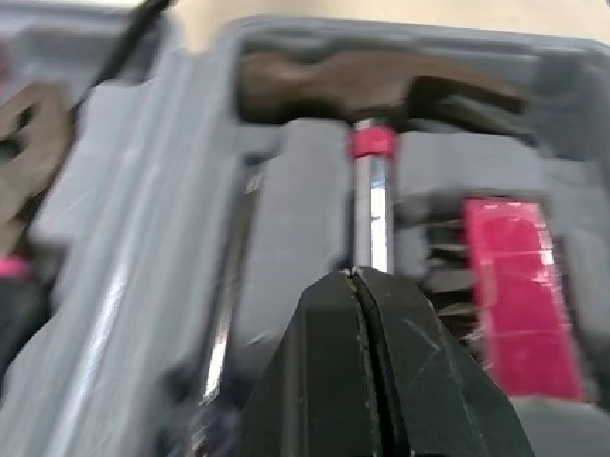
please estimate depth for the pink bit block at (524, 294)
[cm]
Depth: 10.8 centimeters.

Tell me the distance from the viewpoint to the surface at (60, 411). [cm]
Looks like 8.9 centimeters.

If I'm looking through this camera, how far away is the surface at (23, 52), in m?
Looks like 0.158 meters.

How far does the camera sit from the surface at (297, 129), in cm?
13.9 centimeters from the camera.

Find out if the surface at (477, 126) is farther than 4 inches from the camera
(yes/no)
yes

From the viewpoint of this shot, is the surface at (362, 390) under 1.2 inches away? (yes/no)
no

